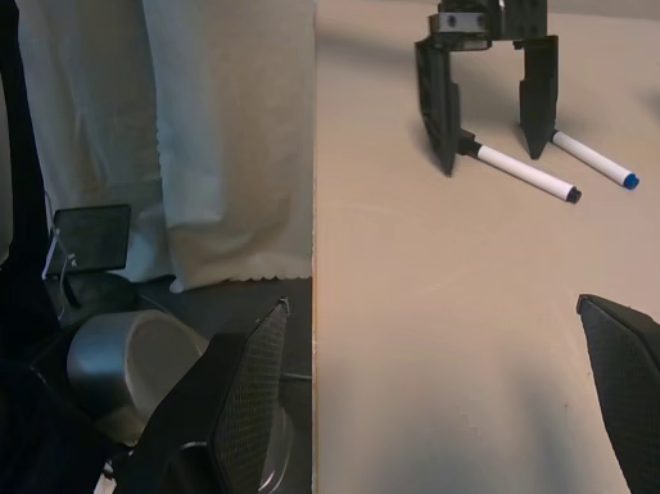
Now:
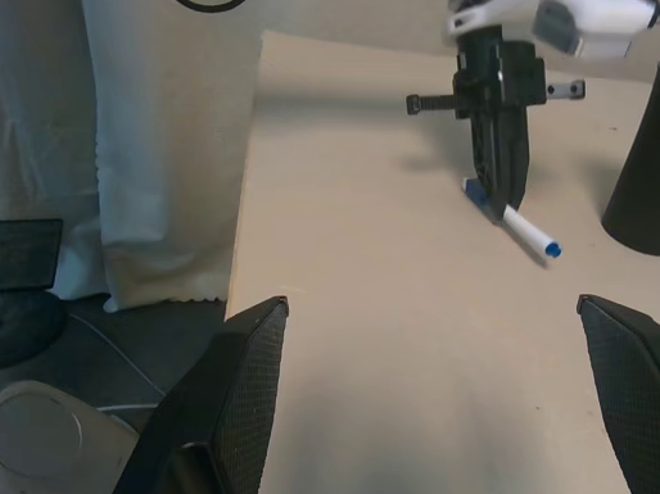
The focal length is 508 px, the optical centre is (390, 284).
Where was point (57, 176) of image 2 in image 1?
[123, 163]
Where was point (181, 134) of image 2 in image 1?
[236, 115]
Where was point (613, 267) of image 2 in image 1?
out of view
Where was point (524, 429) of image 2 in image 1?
hidden
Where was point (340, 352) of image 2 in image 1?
[431, 265]
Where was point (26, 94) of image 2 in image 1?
[93, 85]
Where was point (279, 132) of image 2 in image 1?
[344, 83]
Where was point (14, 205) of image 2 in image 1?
[86, 194]
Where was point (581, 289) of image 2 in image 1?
out of view
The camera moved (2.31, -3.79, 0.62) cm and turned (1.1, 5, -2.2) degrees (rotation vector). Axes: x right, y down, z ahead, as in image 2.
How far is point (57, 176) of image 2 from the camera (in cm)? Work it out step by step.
In image 1: (123, 163)
Lens distortion: small
Corrected for the turn = (123, 163) rotated by (-1.1, -5, 2.2) degrees = (70, 156)
Disparity in y = 156 - 176 = -20 px
Pixels from centre = 156 - 284 = -128 px
Depth = (focal length * move down - pixels from centre * move ahead) / disparity = (508 * (-3.79) - (-128) * 0.62) / (-20) = (-1925.32 - (-79.36)) / (-20) = -1845.96 / (-20) = 92.3 cm
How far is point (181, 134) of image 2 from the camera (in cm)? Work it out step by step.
In image 1: (236, 115)
Lens distortion: small
Corrected for the turn = (236, 115) rotated by (-1.1, -5, 2.2) degrees = (194, 114)
Disparity in y = 114 - 134 = -20 px
Pixels from centre = 114 - 284 = -170 px
Depth = (focal length * move down - pixels from centre * move ahead) / disparity = (508 * (-3.79) - (-170) * 0.62) / (-20) = (-1925.32 - (-105.4)) / (-20) = -1819.92 / (-20) = 91.0 cm
